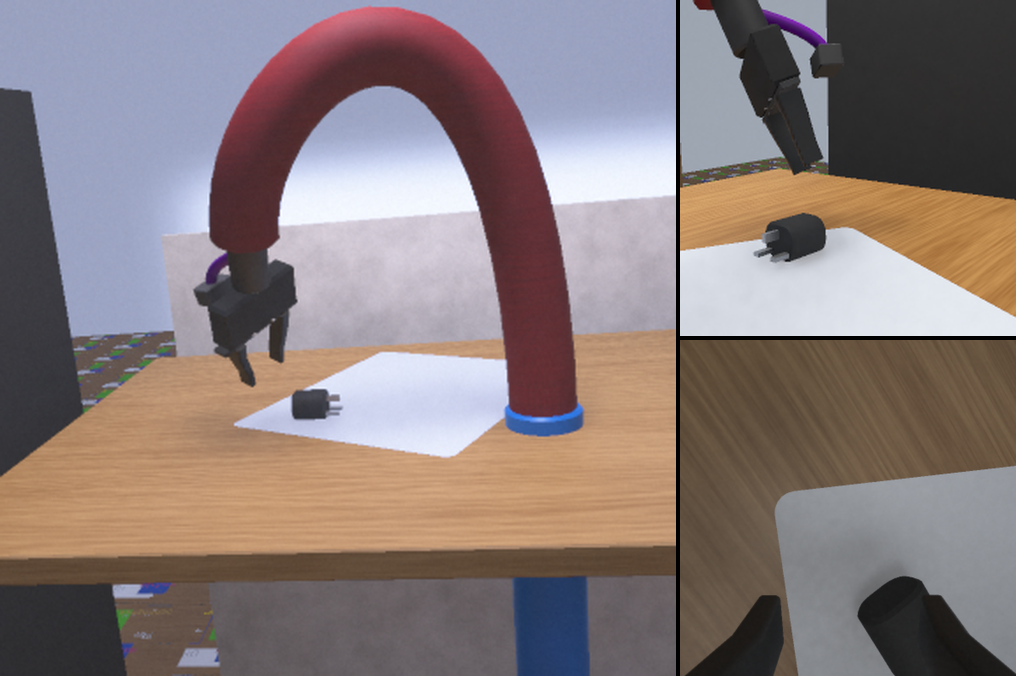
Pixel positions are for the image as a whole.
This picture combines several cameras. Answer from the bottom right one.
Please check if the fingers are aligned to the charger within 0.89 in. Return a boolean.
Answer:
False
Going 0.8 in along the direction the fingers point: short of the charger still? Return a boolean.
Answer:
True
